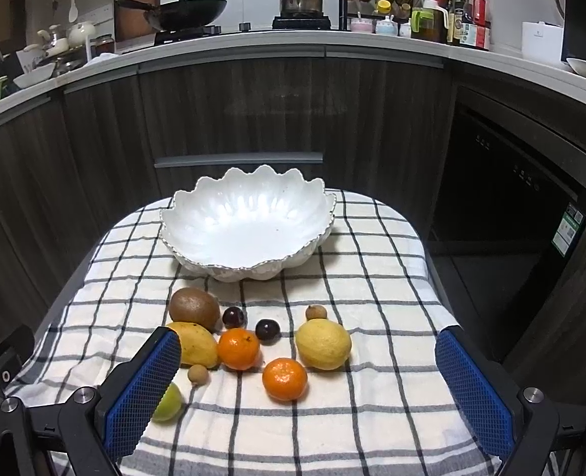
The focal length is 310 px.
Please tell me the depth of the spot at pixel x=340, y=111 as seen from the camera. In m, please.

around 0.875 meters

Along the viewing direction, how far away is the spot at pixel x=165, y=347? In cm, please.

around 9.7 centimeters

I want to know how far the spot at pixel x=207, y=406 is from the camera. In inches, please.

around 11.3 inches

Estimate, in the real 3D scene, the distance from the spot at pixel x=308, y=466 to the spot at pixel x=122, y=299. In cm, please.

around 34.6 centimeters

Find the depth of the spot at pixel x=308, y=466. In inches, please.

around 9.2 inches

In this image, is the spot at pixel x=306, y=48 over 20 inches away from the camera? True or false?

true

